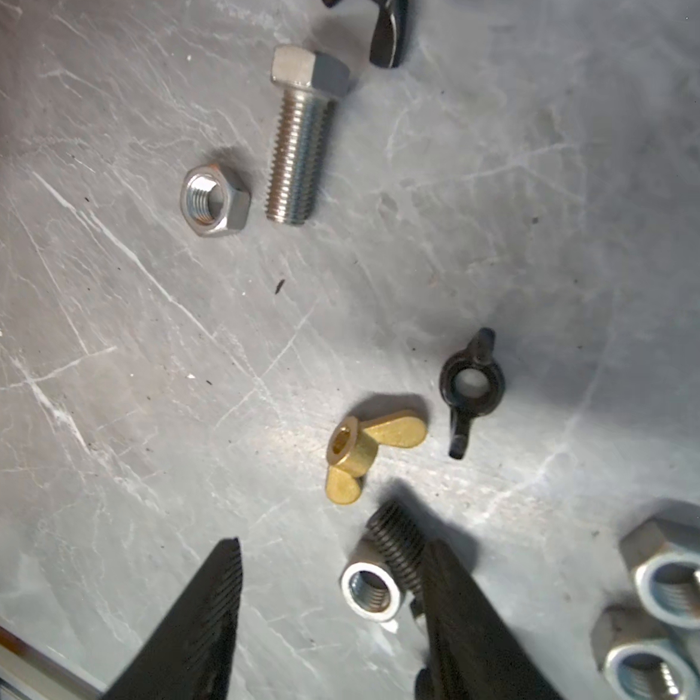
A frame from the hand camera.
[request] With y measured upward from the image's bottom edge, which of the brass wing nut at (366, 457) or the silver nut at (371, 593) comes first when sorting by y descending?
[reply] the brass wing nut
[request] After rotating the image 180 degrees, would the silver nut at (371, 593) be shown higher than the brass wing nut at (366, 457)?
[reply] yes
